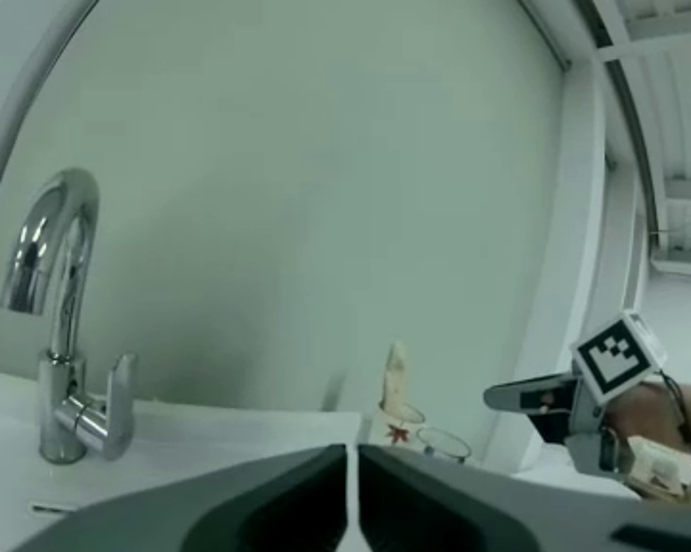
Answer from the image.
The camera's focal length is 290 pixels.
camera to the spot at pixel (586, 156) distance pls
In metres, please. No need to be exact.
1.02 metres.

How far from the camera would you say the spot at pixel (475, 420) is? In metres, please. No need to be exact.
0.92 metres.

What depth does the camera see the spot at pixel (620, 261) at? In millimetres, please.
1498 millimetres.

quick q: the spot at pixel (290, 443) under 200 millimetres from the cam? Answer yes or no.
No.

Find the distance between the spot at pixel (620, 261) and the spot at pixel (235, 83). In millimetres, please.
2292 millimetres.

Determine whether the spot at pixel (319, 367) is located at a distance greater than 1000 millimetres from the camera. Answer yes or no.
No.

